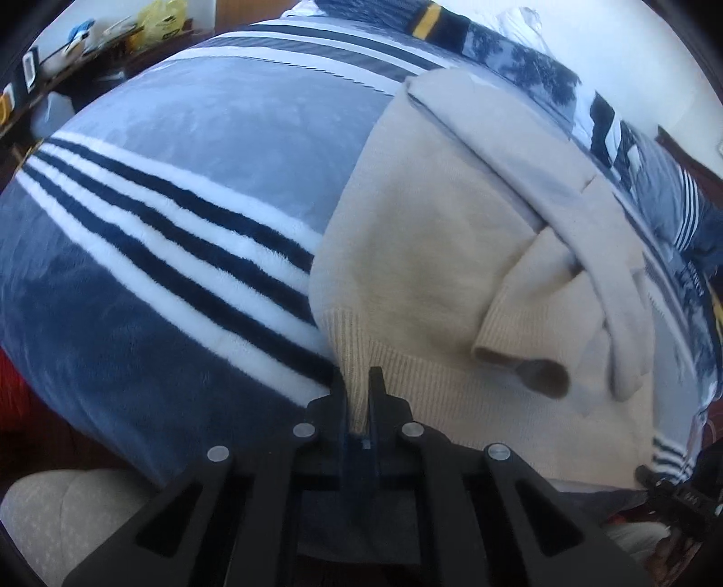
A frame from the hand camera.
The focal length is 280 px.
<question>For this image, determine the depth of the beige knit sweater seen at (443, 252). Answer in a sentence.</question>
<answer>By my estimate, the beige knit sweater seen at (443, 252) is 18.2 centimetres from the camera.</answer>
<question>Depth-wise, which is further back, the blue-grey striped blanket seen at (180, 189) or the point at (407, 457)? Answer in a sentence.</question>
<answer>In terms of distance to the camera, between the blue-grey striped blanket seen at (180, 189) and the point at (407, 457) the larger belongs to the blue-grey striped blanket seen at (180, 189).</answer>
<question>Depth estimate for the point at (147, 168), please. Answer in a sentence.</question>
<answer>The z-distance from the camera to the point at (147, 168) is 18.0 centimetres.</answer>
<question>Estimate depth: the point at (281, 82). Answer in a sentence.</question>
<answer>The estimated depth of the point at (281, 82) from the camera is 26.9 centimetres.</answer>
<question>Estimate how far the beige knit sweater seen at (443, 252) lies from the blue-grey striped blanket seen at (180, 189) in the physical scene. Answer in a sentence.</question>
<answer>The distance of the blue-grey striped blanket seen at (180, 189) from the beige knit sweater seen at (443, 252) is about 20.8 centimetres.</answer>
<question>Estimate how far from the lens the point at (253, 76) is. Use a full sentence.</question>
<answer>The distance between the camera and the point at (253, 76) comes out to 27.0 centimetres.</answer>
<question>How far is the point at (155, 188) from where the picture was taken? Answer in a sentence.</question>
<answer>Seen from the camera, the point at (155, 188) lies at a depth of 17.4 centimetres.</answer>
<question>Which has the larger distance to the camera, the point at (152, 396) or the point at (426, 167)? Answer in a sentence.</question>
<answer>Of the point at (152, 396) and the point at (426, 167), the one farther from the camera is the point at (426, 167).</answer>
